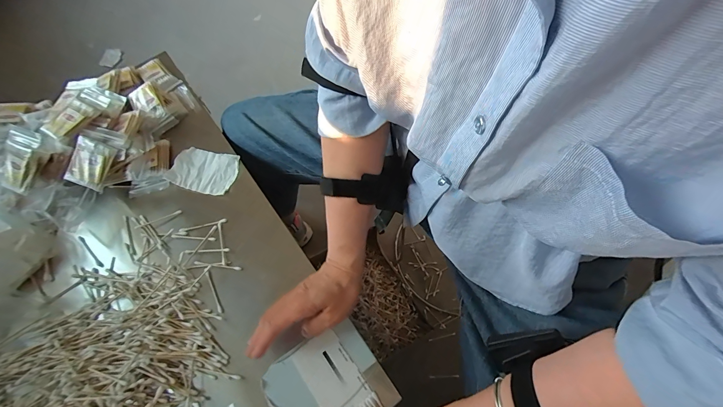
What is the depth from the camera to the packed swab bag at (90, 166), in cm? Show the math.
Edge pixels: (98, 141), (82, 186)
Real size across the line of sight ≈ 7.5 cm
Size in the image = √((98 − 82)² + (186 − 141)²) = 48 px
Focal length ≈ 330 px
Distance = focal length × real size ÷ size in the image = 330 × 7.5 ÷ 48 = 51.6 cm
